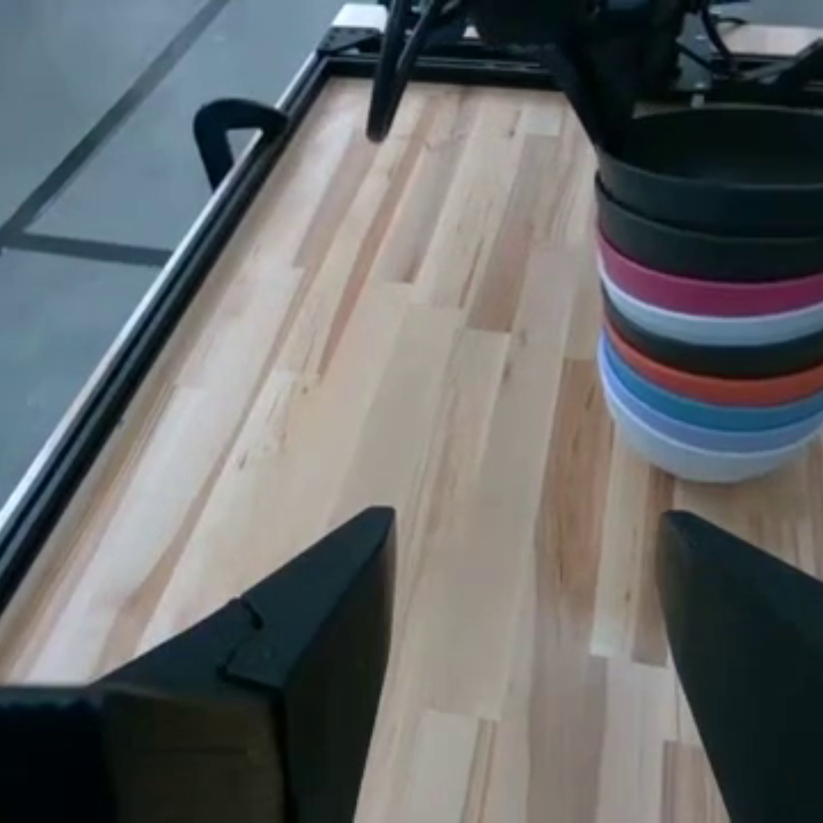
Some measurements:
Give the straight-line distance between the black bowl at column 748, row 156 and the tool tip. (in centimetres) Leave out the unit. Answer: 39.1
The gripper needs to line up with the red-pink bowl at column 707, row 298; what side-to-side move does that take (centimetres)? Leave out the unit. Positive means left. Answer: -10.2
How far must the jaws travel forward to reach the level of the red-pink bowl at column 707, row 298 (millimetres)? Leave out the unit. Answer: 257
